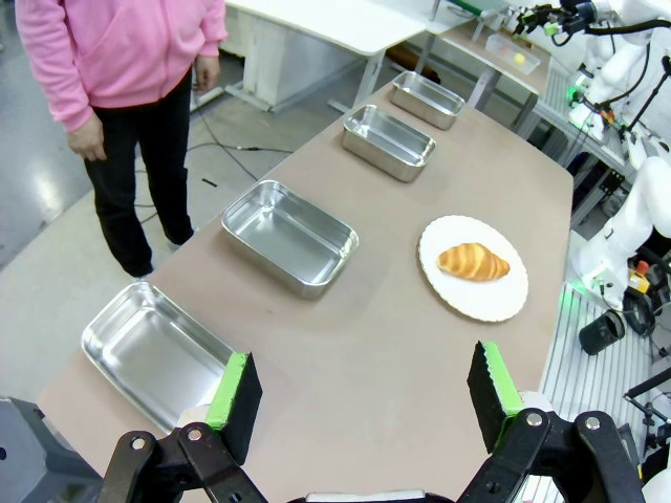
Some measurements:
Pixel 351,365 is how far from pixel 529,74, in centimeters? Roughly 169.7 centimeters in a straight line.
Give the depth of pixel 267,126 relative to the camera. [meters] It's 2.134 meters away.
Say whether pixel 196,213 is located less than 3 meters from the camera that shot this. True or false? True
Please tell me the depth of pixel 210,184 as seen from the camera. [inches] Its depth is about 70.7 inches.
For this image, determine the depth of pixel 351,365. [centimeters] Around 50.5 centimeters.
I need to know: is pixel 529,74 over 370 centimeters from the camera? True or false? False
